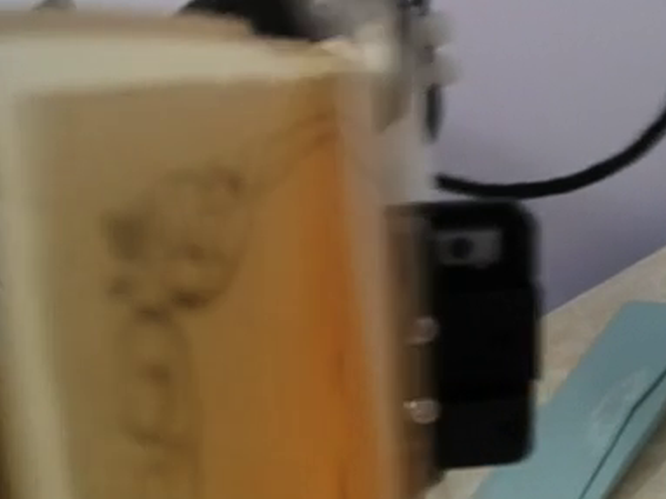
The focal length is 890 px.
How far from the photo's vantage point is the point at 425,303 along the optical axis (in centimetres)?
21.8

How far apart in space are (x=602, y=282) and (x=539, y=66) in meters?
0.217

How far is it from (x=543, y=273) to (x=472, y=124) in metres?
0.161

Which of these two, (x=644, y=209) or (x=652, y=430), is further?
(x=644, y=209)

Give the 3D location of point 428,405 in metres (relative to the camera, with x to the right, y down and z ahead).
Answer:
(0.024, 0.040, 0.222)

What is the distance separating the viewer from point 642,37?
72.4 centimetres

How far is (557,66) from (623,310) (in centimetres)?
21.5

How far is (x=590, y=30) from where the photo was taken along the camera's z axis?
0.723 m

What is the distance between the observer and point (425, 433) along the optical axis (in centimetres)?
22.3

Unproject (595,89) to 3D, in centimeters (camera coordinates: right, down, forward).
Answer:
(22.7, -13.9, 74.2)

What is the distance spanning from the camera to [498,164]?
769 millimetres

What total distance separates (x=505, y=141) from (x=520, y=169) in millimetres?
30

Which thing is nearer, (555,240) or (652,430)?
(652,430)

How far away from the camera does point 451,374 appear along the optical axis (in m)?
0.224

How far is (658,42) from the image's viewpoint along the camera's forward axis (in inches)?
28.57

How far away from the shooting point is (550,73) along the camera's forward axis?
2.418ft

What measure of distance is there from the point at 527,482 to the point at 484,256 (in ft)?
1.369

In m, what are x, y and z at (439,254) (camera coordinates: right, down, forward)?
(0.027, 0.001, 0.227)

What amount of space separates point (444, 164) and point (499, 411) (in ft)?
1.834

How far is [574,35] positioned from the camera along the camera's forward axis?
0.724 m
